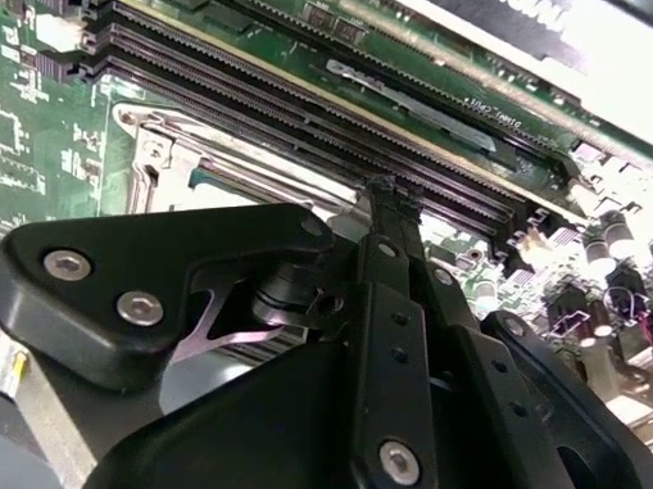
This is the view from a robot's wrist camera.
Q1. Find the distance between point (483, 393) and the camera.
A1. ~0.082 metres.

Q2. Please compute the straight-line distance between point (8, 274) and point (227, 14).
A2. ~0.081 metres.

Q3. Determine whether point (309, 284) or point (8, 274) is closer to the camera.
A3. Point (8, 274).

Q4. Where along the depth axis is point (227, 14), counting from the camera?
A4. ~0.122 metres.

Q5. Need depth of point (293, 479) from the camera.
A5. ~0.062 metres.

